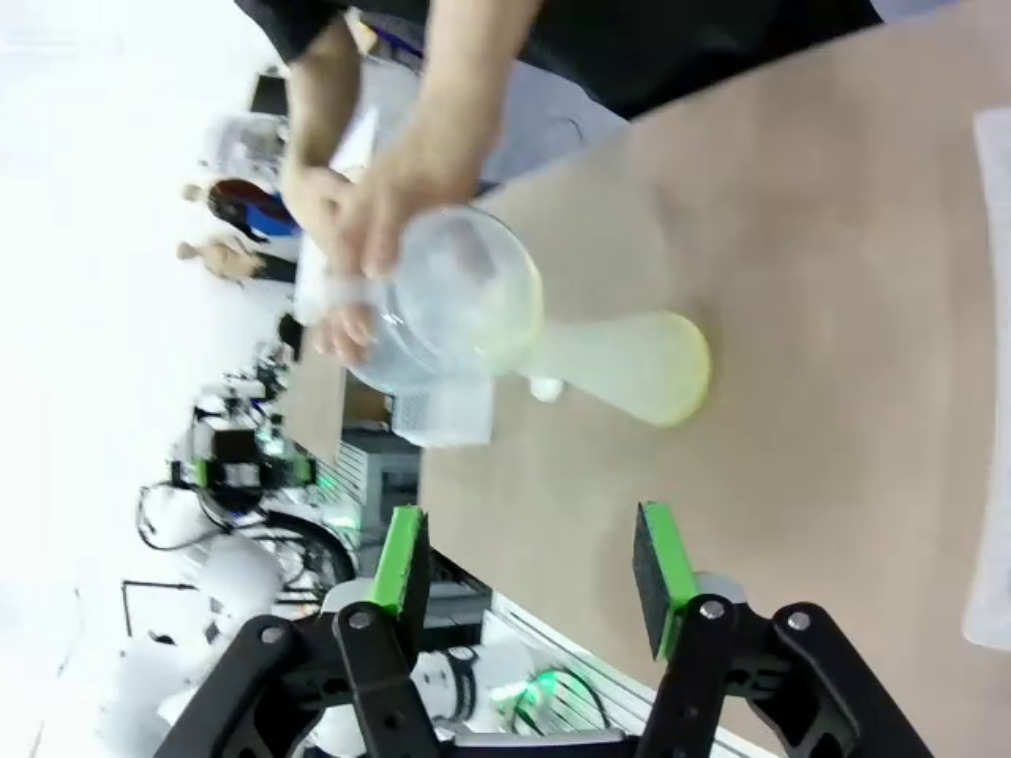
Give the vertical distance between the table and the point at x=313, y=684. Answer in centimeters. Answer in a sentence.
The point at x=313, y=684 is 37.6 centimeters above the table.

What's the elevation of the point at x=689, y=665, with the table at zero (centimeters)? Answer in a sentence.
Relative to the table, the height of the point at x=689, y=665 is 32.2 centimeters.

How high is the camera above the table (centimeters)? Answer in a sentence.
The camera is 39.7 centimeters above the table.

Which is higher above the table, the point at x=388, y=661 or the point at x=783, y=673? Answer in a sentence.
Of the point at x=388, y=661 and the point at x=783, y=673, the point at x=388, y=661 is higher.

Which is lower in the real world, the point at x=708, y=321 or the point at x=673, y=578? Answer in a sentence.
The one that's lower is the point at x=708, y=321.

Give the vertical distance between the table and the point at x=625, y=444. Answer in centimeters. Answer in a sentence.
Relative to the table, the height of the point at x=625, y=444 is 0.0 centimeters.

